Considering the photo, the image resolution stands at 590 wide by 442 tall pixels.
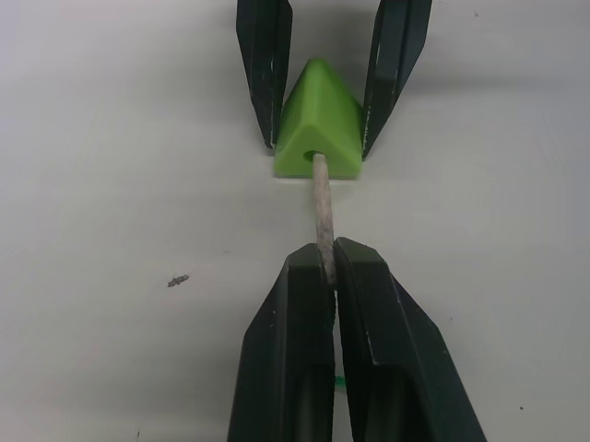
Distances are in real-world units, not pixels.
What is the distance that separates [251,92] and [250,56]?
1.1cm

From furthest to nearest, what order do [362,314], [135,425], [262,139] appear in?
[262,139], [135,425], [362,314]

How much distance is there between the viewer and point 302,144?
0.384 feet

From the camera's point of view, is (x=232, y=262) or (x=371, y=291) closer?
(x=371, y=291)

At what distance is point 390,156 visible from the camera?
0.424ft

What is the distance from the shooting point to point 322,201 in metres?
0.115

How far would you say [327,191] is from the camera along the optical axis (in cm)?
11.8

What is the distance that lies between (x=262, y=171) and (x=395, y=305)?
0.080 meters

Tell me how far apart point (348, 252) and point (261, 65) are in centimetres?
7.3

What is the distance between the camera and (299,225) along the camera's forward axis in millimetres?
121

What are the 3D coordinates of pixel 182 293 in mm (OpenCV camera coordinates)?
(-36, 23, 115)

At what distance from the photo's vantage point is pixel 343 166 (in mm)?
123

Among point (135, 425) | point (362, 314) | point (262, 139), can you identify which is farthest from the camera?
point (262, 139)

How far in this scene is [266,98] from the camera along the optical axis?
0.123 m

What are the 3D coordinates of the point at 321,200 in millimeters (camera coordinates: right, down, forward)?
(8, -6, 116)

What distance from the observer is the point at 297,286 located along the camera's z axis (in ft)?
0.229

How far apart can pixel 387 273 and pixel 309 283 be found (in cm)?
1.6

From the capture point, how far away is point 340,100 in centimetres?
12.2

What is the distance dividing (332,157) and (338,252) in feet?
0.142

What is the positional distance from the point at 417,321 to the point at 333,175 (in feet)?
0.231

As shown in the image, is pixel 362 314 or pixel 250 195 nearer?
pixel 362 314

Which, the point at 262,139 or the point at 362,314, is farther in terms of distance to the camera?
the point at 262,139

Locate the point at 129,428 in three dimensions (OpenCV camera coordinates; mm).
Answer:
(-45, 57, 98)
